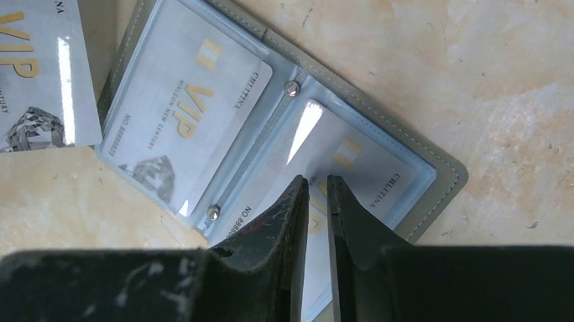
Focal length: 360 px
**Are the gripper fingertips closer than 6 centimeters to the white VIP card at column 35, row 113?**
No.

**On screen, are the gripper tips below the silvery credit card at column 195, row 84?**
Yes.

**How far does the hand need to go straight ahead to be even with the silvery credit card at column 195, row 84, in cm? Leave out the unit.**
3.7

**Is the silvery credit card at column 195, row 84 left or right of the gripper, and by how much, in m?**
left 0.053

